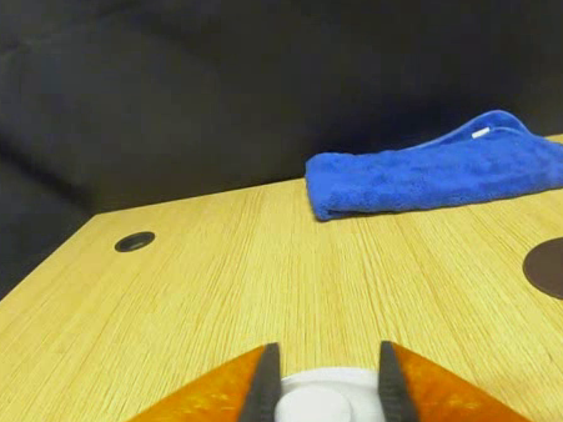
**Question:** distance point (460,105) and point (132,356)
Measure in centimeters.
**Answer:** 53.1

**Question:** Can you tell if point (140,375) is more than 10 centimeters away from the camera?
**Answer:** yep

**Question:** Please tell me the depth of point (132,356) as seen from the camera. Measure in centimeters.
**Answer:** 27.7

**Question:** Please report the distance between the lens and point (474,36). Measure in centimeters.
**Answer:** 44.9

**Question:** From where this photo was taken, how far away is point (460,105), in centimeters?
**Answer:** 51.3

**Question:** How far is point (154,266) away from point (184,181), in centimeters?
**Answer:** 20.7

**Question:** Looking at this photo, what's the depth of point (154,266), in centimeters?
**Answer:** 42.5

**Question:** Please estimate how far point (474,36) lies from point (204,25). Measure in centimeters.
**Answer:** 36.6

